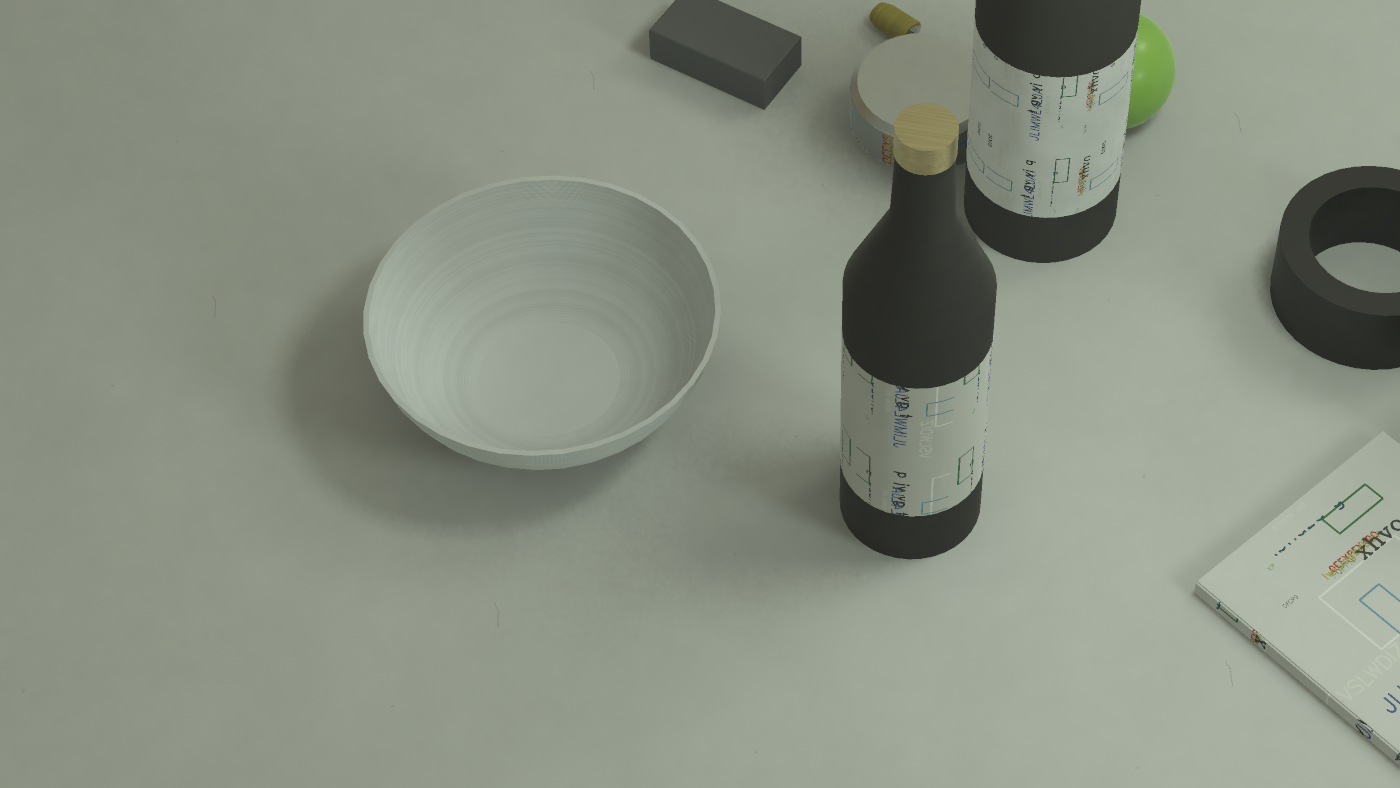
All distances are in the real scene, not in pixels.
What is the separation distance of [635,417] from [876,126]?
237 millimetres

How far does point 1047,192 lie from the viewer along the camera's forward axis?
1776 millimetres

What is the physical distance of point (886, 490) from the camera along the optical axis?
1.660 metres

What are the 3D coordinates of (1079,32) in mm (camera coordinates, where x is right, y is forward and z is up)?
(198, 1676, 189)

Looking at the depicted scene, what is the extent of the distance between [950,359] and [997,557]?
17.2 centimetres

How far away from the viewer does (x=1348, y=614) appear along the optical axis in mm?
1666

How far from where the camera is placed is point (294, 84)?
1.925m

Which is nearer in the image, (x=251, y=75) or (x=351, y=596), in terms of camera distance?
(x=351, y=596)

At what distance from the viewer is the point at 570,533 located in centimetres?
172.1

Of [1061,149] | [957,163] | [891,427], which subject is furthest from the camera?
[957,163]

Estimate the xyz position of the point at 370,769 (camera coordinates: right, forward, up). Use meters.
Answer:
(-0.168, 1.636, -0.192)

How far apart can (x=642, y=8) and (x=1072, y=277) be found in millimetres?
328

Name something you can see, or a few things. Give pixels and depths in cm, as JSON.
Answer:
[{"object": "bottle", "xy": [916, 356], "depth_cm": 156.5}, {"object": "bowl", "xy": [542, 321], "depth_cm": 180.4}]

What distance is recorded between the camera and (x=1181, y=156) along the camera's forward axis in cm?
187.1

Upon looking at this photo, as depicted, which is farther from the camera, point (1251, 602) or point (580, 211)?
point (580, 211)

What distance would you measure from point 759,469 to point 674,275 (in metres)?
0.122

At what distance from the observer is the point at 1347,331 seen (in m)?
1.752

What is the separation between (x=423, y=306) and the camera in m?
1.783
